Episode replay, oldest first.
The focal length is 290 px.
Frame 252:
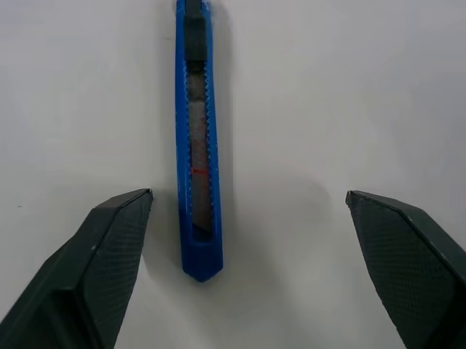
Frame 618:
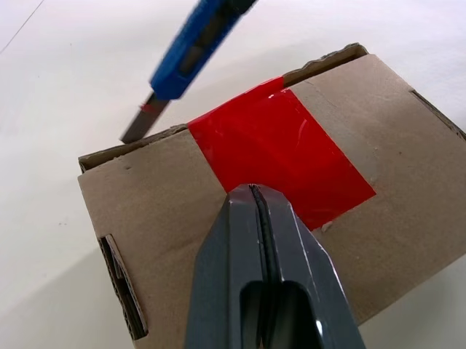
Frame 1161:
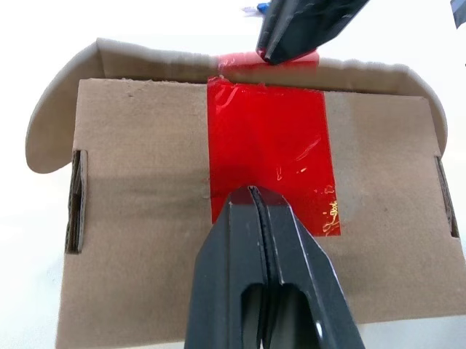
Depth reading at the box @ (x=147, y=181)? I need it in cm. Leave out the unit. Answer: 10.2
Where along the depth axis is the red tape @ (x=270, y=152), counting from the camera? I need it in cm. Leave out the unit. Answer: 11.4
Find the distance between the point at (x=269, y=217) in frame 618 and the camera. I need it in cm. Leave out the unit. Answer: 7.3
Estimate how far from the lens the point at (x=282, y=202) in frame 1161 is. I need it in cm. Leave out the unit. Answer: 8.0
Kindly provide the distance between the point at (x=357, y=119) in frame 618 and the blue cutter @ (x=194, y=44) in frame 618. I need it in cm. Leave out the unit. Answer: 7.2
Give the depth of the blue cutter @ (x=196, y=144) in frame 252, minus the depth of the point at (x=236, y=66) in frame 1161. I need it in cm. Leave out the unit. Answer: -2.3
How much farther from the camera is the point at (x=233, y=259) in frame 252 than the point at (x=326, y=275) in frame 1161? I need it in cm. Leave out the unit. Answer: 4.1
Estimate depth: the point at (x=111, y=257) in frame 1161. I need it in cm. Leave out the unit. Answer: 9.3
